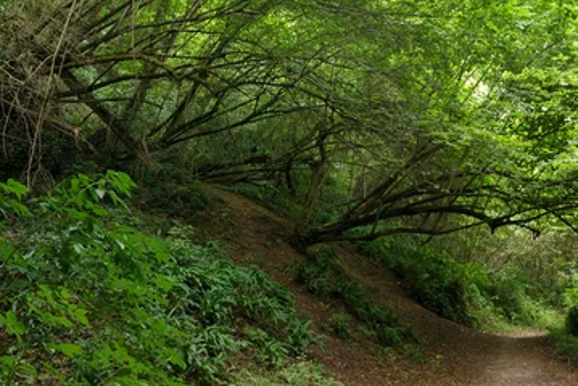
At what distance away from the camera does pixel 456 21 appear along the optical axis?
11.0 meters

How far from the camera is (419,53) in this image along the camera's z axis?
10.2 metres

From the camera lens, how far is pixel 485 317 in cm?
2202

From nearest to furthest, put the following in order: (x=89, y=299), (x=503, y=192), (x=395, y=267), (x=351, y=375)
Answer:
(x=89, y=299) → (x=351, y=375) → (x=503, y=192) → (x=395, y=267)

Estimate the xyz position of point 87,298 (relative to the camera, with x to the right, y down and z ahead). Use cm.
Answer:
(-110, 58, 335)

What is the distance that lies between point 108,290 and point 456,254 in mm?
19083

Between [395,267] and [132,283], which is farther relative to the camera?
[395,267]

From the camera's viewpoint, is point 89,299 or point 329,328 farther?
point 329,328

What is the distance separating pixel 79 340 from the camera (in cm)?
611

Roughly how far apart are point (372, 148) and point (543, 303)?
1875 centimetres

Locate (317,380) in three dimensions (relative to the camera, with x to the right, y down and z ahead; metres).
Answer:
(0.44, 2.83, 9.32)

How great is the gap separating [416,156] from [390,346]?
4.15 metres

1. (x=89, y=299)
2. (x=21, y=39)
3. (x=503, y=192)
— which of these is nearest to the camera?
(x=89, y=299)

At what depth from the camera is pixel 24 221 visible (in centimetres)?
614

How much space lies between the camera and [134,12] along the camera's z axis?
8.67 meters

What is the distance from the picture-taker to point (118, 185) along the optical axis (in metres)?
3.26

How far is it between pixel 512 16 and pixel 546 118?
2.16m

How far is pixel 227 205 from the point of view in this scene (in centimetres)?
1460

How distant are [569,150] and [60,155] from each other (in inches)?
383

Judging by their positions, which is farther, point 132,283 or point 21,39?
point 21,39

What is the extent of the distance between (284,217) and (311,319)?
5440mm

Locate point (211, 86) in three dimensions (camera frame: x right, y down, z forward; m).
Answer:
(-1.41, -1.95, 11.07)

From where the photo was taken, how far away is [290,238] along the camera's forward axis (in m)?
15.1
